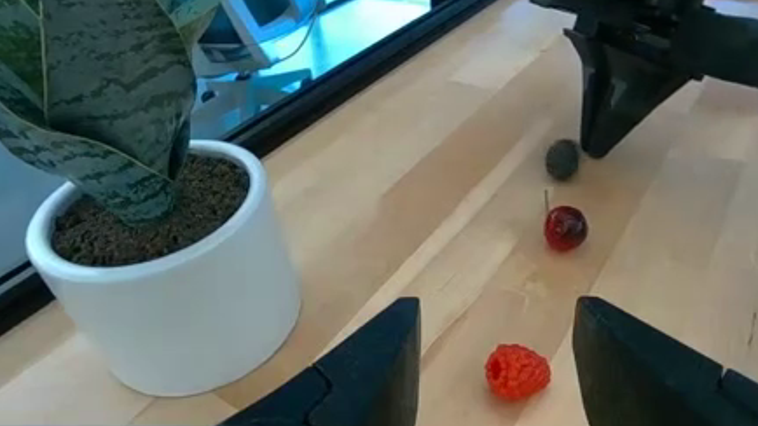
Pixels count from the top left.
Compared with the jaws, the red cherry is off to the right.
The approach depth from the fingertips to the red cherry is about 182 mm.
